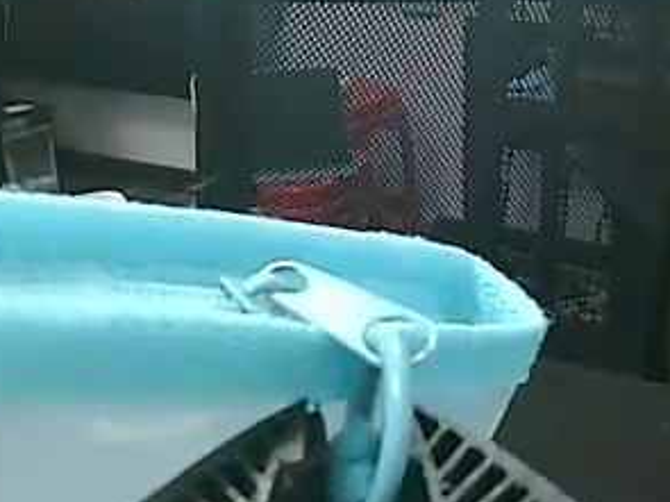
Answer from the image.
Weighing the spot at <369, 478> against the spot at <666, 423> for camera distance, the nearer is the spot at <369, 478>.
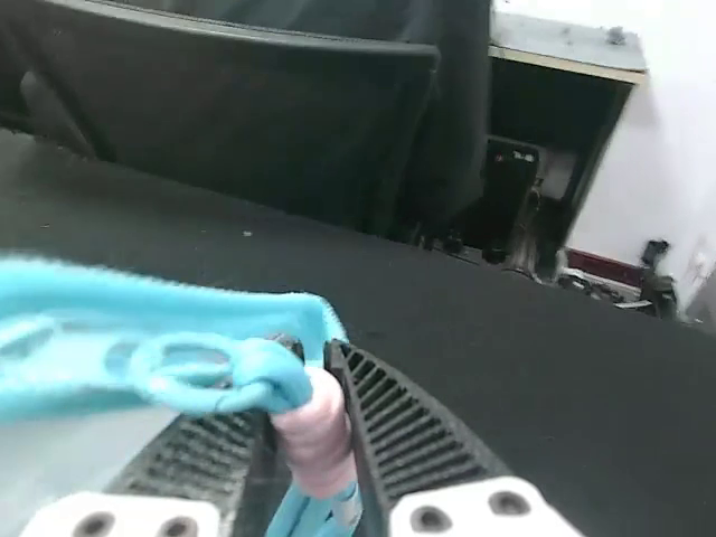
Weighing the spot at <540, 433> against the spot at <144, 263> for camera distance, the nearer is the spot at <540, 433>.
